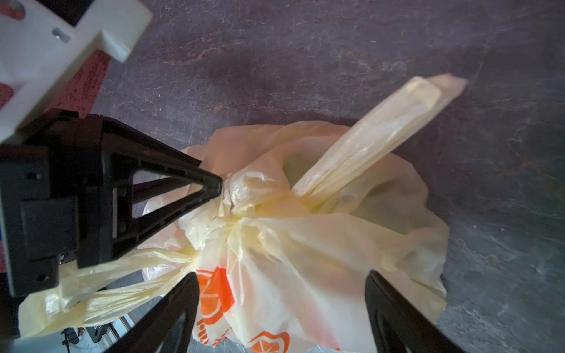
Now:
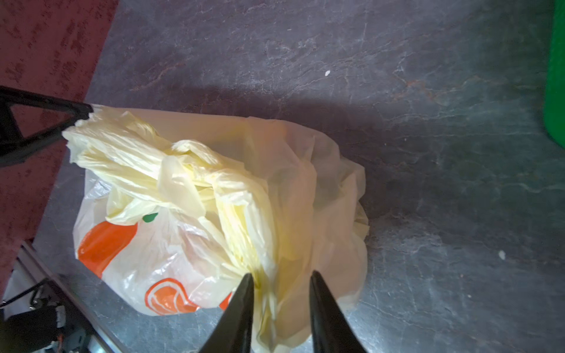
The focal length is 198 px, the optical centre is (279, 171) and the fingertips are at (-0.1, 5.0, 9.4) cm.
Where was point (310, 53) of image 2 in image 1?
[397, 81]
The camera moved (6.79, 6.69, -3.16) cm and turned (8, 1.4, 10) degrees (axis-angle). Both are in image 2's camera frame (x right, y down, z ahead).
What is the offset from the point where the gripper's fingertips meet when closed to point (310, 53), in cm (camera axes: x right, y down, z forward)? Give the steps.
Same point in image 1: (397, 81)
Lens distortion: small
Corrected for the turn = (397, 81) rotated by (-8, -1.4, -10) degrees = (370, 96)
Shift in x = 370 - 310 = 60 px
Pixels from centre = 370 - 279 = 91 px
Depth = (focal length · move right - pixels from centre · move ahead) / shift = (198 · 6.79 - 91 · (-3.16)) / 60 = (1344.42 - (-287.56)) / 60 = 1631.98 / 60 = 27.2 cm
Right of the camera ≈ 4.3 cm
Down from the camera ≈ -15.3 cm
From the fingertips = (right, down, depth) - fingertips = (4.3, -15.3, 27.2) - (-0.1, 5.0, 9.4) = (4.4, -20.3, 17.8) cm
Is that point where the fingertips would close? no
